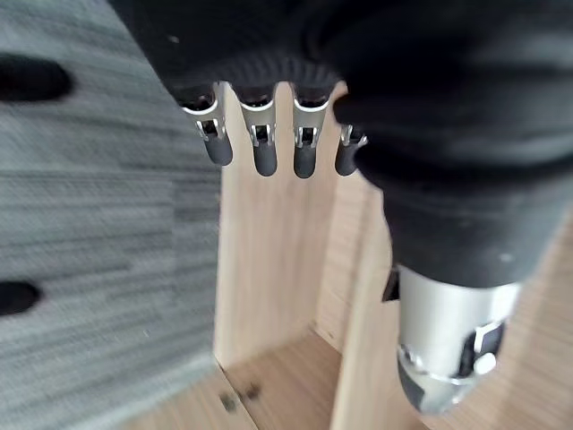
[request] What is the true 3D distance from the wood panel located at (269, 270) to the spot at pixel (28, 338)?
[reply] distance from the wood panel located at (269, 270) to the spot at pixel (28, 338) is roughly 513 millimetres
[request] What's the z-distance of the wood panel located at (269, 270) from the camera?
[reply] The range from the camera to the wood panel located at (269, 270) is 762 millimetres.
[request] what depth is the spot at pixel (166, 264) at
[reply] Seen from the camera, the spot at pixel (166, 264) lies at a depth of 640 millimetres.
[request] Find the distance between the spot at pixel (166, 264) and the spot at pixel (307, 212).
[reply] A straight line from the spot at pixel (166, 264) to the spot at pixel (307, 212) would be 395 millimetres long.
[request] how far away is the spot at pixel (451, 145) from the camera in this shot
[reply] From where the picture was taken, the spot at pixel (451, 145) is about 47 millimetres away.
